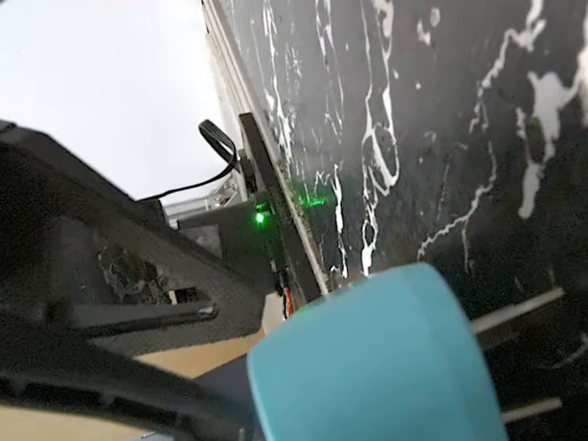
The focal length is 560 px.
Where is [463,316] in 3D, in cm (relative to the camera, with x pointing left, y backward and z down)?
(-2.7, -8.5, 1.4)

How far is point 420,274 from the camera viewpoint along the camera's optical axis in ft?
0.304

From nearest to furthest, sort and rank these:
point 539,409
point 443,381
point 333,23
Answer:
point 443,381
point 539,409
point 333,23

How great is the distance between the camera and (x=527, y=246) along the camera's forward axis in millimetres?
93

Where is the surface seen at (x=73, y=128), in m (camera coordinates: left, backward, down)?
(0.220, -0.681, -0.091)

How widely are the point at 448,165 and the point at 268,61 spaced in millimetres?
202

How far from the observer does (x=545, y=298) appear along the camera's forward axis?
9.0cm

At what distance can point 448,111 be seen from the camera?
113 millimetres

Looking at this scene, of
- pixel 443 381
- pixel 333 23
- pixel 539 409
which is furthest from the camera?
pixel 333 23

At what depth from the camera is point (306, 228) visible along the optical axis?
0.316 m

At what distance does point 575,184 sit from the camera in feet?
0.250

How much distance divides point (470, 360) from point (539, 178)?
0.098 ft

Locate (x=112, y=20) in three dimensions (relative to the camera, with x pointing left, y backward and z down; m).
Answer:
(0.161, -0.604, -0.178)

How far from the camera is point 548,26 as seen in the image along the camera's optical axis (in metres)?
0.075

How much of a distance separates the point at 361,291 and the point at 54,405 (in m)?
0.063

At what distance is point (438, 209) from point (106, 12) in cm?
54.5

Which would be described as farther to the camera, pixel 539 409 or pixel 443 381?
pixel 539 409

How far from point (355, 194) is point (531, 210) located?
113 mm

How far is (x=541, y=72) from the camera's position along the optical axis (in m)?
0.079

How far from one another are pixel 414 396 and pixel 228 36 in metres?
0.404

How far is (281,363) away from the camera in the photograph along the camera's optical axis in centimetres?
9.0
